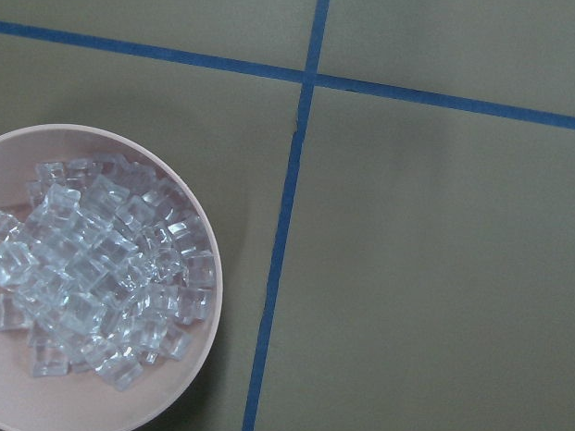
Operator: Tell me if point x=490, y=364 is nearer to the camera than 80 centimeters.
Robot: yes
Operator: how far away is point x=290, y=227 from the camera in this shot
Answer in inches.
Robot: approximately 14.2 inches
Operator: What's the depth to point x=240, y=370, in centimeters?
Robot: approximately 36.5 centimeters
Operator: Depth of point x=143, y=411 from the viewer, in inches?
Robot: approximately 11.2 inches
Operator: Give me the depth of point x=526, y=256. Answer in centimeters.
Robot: approximately 35.8 centimeters
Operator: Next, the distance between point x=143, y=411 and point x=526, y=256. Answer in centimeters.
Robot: approximately 31.9 centimeters
